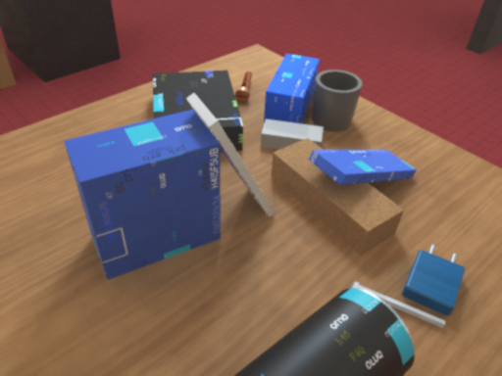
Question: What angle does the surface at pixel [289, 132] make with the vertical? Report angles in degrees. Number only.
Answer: 88

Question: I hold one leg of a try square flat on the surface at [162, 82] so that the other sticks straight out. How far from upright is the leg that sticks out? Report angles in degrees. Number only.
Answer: 0

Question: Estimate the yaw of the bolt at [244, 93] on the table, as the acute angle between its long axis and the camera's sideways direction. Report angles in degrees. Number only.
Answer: 82

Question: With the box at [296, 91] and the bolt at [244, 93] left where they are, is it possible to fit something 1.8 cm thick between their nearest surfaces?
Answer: yes

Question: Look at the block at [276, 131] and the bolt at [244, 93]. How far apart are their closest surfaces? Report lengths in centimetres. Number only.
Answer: 6.7

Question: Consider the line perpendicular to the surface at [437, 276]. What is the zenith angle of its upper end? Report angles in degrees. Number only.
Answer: 0

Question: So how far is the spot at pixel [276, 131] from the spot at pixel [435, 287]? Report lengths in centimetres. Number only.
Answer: 23.8

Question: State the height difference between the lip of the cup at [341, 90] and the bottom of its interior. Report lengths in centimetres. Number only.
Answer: 5.1

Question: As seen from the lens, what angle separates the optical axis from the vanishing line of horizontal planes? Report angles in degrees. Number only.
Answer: 42

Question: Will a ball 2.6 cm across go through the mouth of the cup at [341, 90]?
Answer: yes

